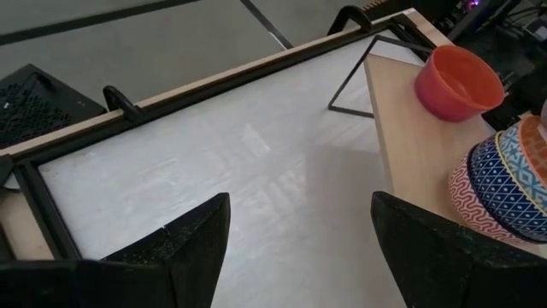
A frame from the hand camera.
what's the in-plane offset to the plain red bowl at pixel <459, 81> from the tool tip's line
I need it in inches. 10.9 in right / 0.8 in up
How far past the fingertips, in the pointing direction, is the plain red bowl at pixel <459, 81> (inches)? about 13.8 in
